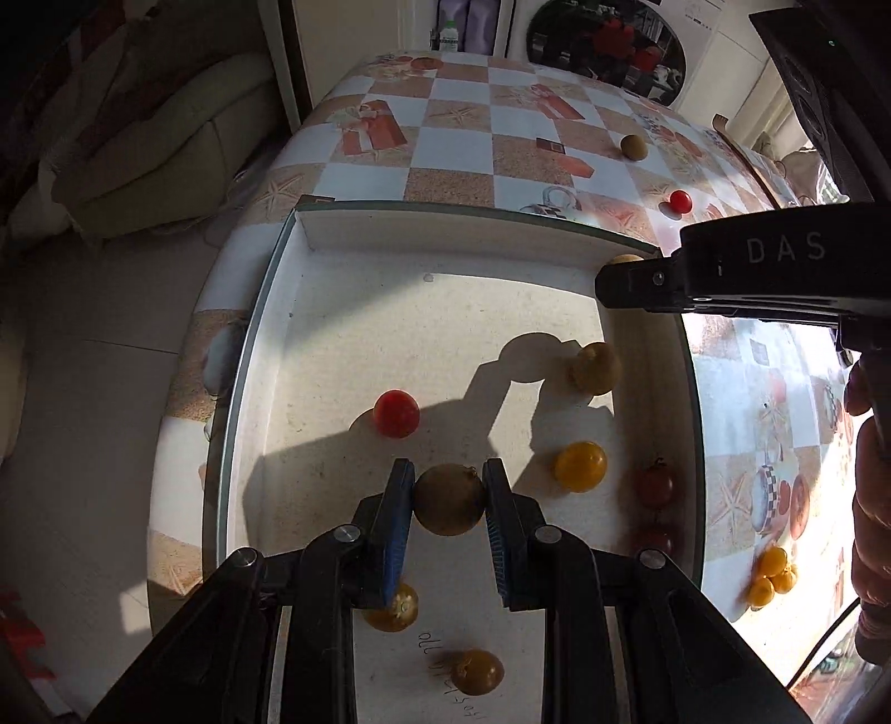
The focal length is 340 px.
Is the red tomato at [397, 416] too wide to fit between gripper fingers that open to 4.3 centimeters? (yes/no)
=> No.
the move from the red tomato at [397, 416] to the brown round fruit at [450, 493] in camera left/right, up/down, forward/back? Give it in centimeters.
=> 2.1 centimeters right / 2.0 centimeters down / 3.7 centimeters back.
